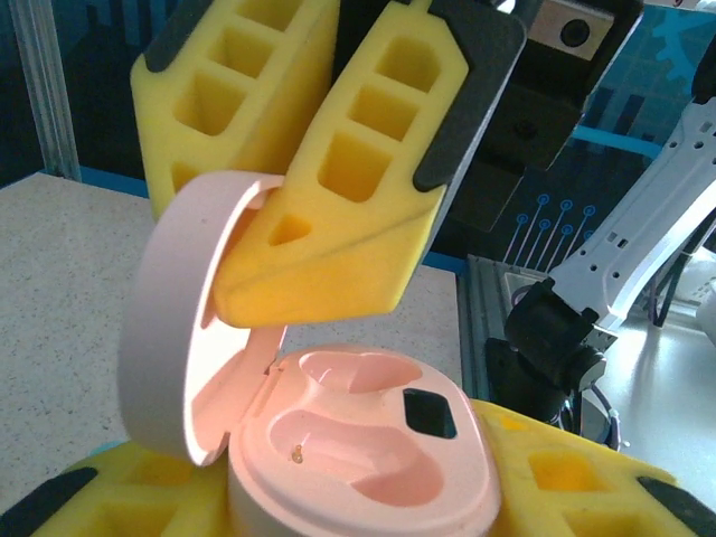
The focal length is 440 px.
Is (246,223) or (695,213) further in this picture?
(695,213)

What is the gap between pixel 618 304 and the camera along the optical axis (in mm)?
361

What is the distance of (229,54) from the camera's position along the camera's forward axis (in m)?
0.079

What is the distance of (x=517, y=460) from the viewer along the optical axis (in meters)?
0.063

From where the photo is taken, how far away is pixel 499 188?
122 mm

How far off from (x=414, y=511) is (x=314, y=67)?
0.076m

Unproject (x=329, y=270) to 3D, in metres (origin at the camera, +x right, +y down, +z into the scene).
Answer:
(-0.004, 0.000, 0.066)

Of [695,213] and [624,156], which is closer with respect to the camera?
[695,213]

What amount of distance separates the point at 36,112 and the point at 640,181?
2.769 ft

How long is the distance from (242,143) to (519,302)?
15.28 inches

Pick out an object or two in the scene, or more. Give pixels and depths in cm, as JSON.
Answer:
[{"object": "pink charging case", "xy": [369, 448], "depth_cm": 6.4}, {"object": "raised lid", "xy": [168, 337], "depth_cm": 4.3}]

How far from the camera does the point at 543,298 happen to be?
39.5 centimetres

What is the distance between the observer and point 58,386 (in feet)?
1.294

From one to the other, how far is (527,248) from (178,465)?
718mm

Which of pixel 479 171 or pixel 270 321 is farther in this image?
pixel 479 171

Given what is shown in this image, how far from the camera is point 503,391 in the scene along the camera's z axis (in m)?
0.459

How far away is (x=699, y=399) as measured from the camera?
1.787 ft

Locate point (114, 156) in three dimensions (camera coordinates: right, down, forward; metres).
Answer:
(-0.424, -0.195, 0.754)
